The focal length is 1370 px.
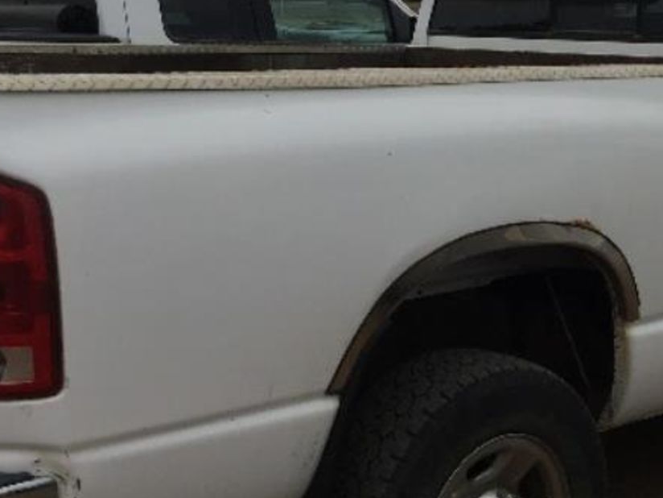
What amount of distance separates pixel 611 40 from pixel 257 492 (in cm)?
239

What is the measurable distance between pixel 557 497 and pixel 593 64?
1.36 m

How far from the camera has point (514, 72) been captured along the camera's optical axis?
3.09 metres

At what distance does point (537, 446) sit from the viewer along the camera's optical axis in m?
3.10

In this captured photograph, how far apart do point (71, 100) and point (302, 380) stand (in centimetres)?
70

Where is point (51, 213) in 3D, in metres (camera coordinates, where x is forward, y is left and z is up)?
(2.34, 0.46, 0.06)

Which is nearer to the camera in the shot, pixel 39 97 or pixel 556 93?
pixel 39 97

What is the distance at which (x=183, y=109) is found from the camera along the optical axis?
2.53 meters

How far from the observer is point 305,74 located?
2747 millimetres

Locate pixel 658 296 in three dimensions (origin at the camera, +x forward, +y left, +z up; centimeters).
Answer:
(332, -80, -12)

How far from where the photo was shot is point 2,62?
4.24 meters

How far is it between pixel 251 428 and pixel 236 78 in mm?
666

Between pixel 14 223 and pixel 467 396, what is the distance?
3.51 ft

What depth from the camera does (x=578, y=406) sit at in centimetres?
317

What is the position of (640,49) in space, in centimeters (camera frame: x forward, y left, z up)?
(439, -101, 65)

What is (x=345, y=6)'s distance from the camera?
7.87 m

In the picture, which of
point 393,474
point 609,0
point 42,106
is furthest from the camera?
point 609,0

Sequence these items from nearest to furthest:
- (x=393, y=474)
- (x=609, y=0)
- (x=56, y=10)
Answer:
(x=393, y=474) → (x=609, y=0) → (x=56, y=10)

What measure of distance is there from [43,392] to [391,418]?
787 millimetres

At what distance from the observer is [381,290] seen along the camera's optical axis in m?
2.75

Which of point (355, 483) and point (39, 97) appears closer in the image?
point (39, 97)

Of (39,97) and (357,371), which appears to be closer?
(39,97)

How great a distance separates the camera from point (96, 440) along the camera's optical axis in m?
2.46
